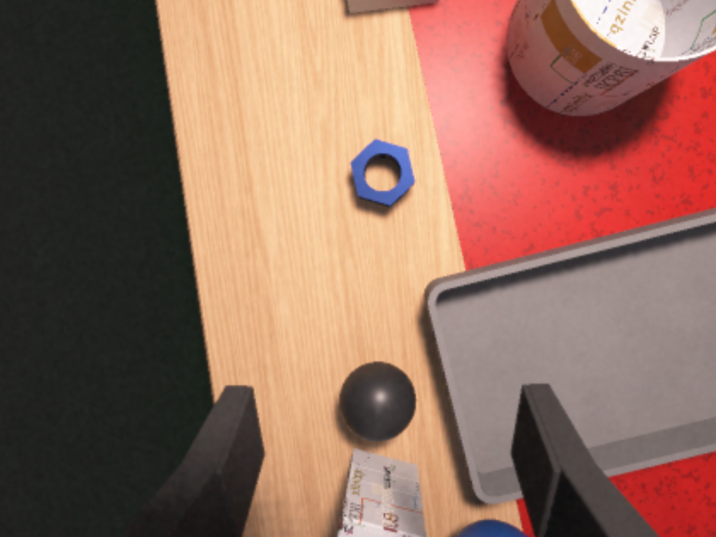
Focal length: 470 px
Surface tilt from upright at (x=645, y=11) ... 90 deg
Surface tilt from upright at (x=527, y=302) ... 90 deg
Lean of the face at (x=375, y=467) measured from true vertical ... 0 deg
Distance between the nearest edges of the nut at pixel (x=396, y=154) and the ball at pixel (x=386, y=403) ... 3.4 in
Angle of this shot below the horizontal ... 85 deg
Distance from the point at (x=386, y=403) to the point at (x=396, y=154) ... 5.2 in
